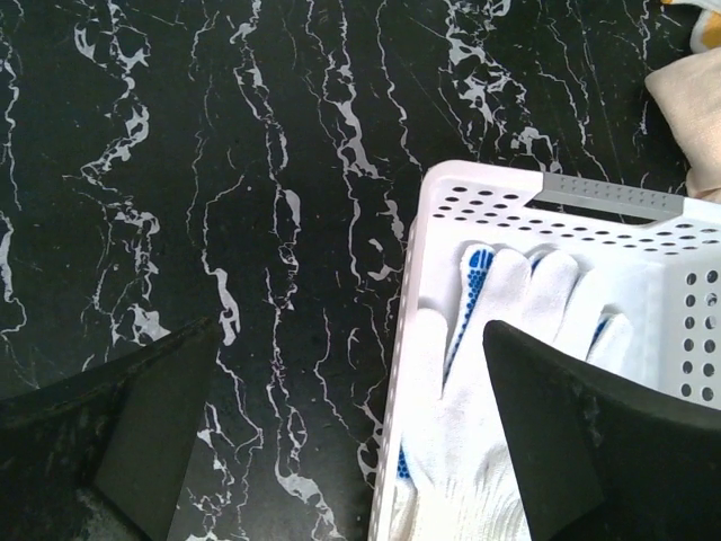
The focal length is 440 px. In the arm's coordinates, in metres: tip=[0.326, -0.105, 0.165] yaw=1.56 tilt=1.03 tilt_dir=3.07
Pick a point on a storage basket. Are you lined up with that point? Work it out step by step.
Storage basket: pixel (661, 264)
Going straight down, the gripper lands at: (332, 337)
Gap right in the picture ≈ 0.234 m
Gap up in the picture ≈ 0.053 m
Picture right, in the arm's axes = (cos(yaw), sin(yaw)) = (cos(1.56), sin(1.56)) = (0.011, 1.000)
Picture up, in the arm's axes = (-sin(yaw), cos(yaw)) = (-1.000, 0.011)
Move = gap right × picture right + gap up × picture up = 0.234 × (0.011, 1.000) + 0.053 × (-1.000, 0.011) = (-0.050, 0.235) m
New position = tip + move = (0.326, -0.105) + (-0.050, 0.235) = (0.276, 0.130) m
Length of the move = √((-0.050)² + 0.235²) = 0.240 m
Lined up (within 0.02 m)? 0.240 ≥ 0.02, so no
